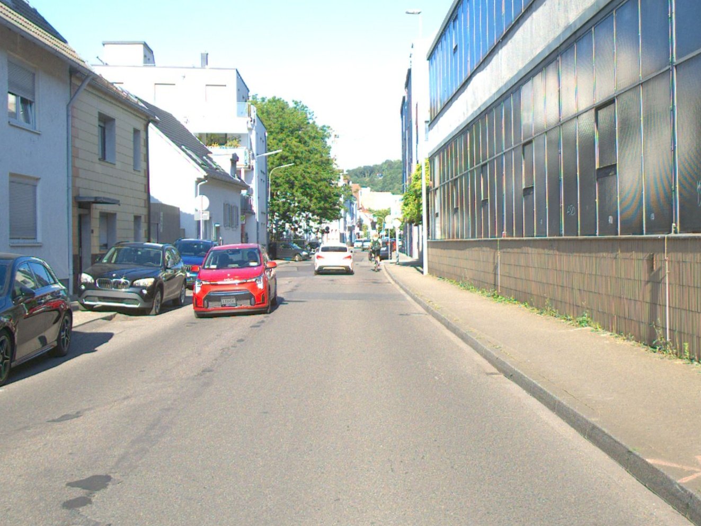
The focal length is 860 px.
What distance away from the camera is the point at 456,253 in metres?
27.0

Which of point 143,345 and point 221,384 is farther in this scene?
point 143,345

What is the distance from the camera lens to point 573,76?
1403 centimetres

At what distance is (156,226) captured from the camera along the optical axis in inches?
1426

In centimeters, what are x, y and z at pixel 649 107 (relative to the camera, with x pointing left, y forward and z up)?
(-386, 1077, 191)

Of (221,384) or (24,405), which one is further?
(221,384)

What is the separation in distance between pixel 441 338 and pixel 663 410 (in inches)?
281

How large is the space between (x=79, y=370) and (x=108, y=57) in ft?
184

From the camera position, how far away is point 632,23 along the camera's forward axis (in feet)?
37.3

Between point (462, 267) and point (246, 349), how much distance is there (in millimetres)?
14596

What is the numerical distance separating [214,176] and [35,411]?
35.9 m

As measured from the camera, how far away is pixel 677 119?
32.3 feet

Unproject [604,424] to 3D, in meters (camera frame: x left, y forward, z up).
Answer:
(-1.97, 6.57, -1.20)

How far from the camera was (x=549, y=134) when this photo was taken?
52.1ft

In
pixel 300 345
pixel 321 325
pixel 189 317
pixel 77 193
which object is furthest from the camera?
pixel 77 193

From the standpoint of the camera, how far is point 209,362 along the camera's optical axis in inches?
423

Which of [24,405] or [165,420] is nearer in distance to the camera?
[165,420]

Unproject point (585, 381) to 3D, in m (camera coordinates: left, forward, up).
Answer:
(-2.33, 8.39, -1.12)

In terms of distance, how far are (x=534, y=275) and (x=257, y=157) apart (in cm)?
4576

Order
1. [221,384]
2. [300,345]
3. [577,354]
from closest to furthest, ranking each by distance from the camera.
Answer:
[221,384] → [577,354] → [300,345]

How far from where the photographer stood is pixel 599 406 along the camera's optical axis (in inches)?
281

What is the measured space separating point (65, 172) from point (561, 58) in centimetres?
1505

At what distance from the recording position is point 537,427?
275 inches
